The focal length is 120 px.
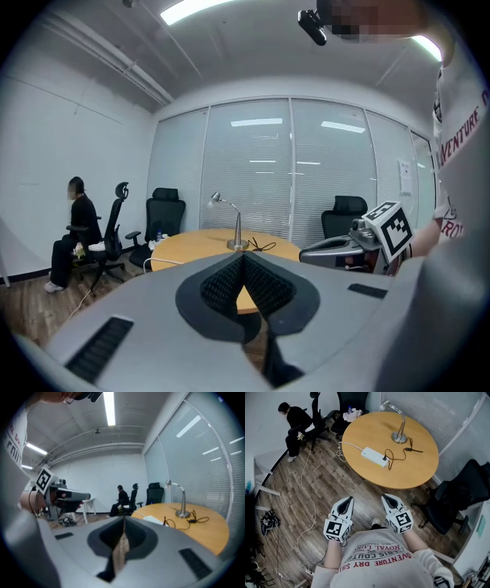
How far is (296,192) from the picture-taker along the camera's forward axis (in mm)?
1190

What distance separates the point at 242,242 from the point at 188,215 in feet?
3.237

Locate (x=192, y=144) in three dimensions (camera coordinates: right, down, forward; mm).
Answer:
(-730, -706, 1474)

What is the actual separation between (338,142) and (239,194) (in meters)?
1.317

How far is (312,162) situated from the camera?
115.7 centimetres

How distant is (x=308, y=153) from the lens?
3.822ft

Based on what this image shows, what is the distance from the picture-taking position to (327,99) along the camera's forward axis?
1088mm

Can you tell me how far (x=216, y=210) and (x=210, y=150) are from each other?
760mm

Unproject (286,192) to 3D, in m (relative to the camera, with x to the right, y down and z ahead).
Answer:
(0.443, -0.041, 1.212)

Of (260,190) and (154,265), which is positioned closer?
(154,265)

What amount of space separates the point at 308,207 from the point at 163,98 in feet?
9.290

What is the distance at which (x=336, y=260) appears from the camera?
0.453 feet

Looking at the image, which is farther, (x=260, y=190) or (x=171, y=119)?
(x=171, y=119)

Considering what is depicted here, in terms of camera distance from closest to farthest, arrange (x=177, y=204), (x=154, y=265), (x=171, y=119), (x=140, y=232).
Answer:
(x=154, y=265)
(x=140, y=232)
(x=177, y=204)
(x=171, y=119)

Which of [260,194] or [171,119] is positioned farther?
[171,119]

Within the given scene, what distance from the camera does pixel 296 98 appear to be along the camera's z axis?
46.39 inches

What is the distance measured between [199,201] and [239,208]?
522 mm

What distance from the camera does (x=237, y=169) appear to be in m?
1.328

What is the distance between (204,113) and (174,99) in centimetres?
91.3

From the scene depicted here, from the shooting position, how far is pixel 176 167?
1.525 metres

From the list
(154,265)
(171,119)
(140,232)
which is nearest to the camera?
(154,265)

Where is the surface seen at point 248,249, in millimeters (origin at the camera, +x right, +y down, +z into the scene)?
(25, 368, 775)

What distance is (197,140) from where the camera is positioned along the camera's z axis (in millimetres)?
1460
